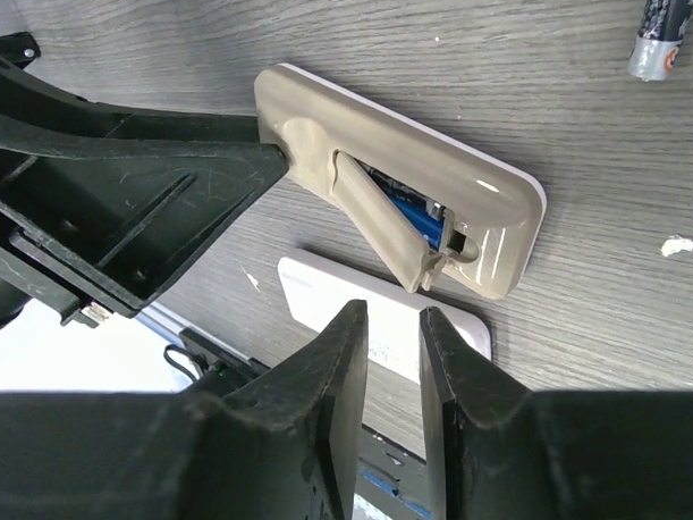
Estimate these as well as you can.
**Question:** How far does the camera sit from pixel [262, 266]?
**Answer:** That's 33.7cm.

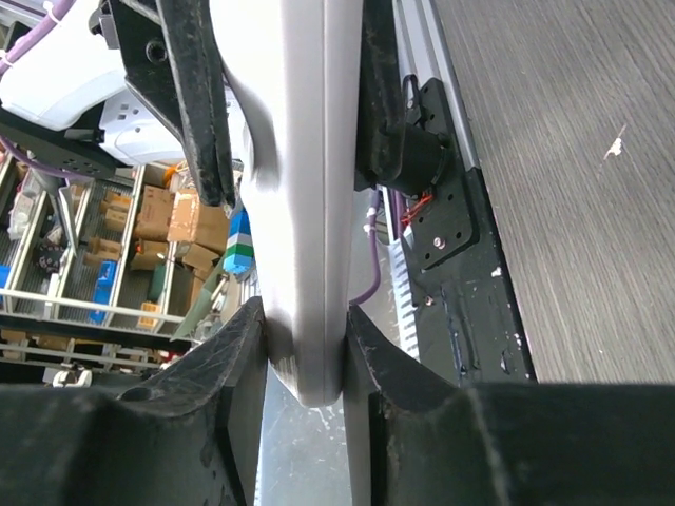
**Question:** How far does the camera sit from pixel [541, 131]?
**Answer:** That's 35.2cm.

